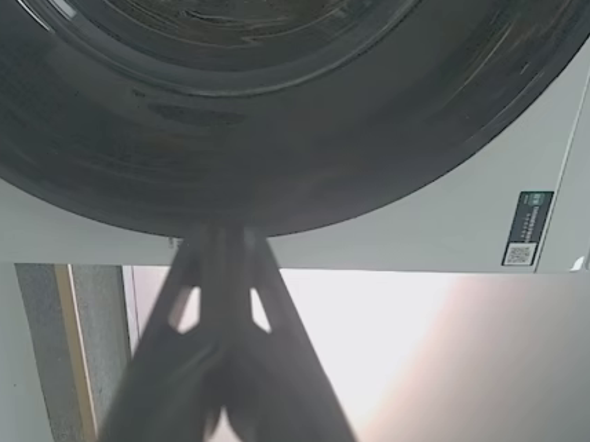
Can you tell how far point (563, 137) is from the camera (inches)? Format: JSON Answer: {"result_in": 18.4}
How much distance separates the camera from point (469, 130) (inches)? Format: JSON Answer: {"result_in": 17.0}
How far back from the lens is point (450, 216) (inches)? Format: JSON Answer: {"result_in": 20.2}
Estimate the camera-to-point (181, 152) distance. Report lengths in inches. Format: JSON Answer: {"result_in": 17.8}
